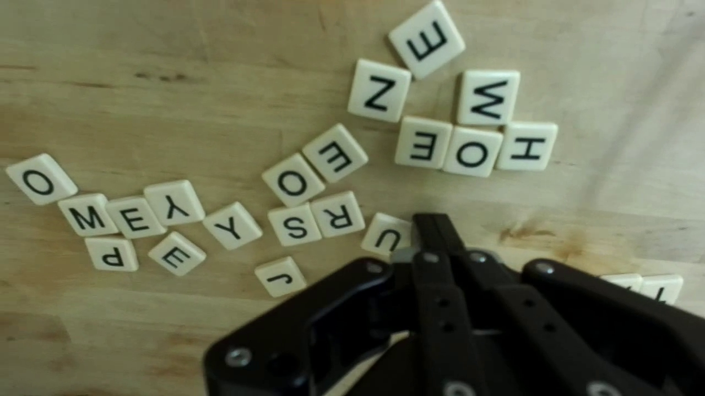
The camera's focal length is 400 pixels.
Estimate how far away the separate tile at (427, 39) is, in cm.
12.3
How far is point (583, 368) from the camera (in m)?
0.07
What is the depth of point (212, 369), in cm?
8.0
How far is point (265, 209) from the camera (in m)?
0.17
